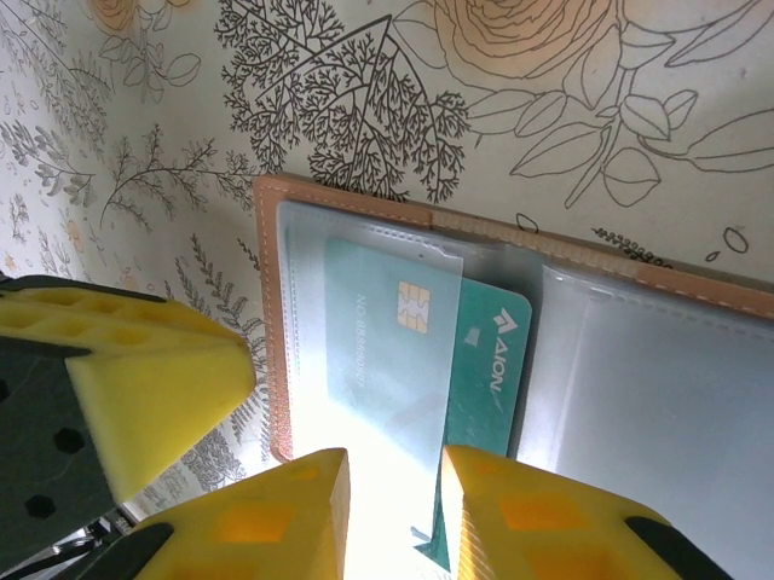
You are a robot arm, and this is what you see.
How much left-right adjustment before the fingers are lined up with the teal plastic credit card at pixel (490, 375) (inches)?
right 0.8 in
How far forward, along the gripper's axis, is the teal plastic credit card at pixel (490, 375) from the tips of the jaws (inches)?
0.6 in
